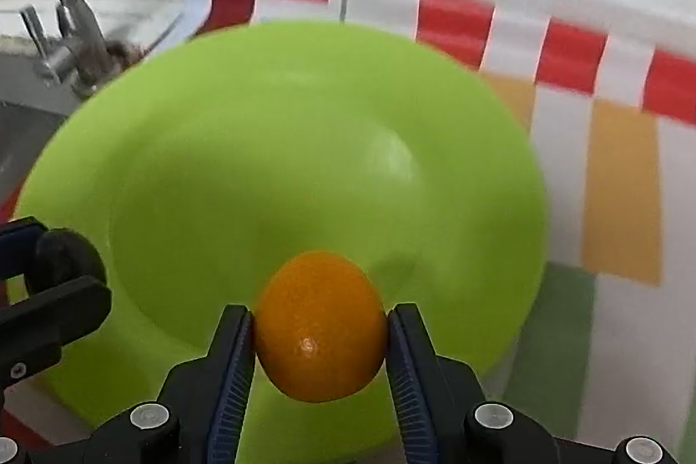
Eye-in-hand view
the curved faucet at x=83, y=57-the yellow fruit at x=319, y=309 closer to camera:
The yellow fruit
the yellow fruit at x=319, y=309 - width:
31 mm
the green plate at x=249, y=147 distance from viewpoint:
230 mm
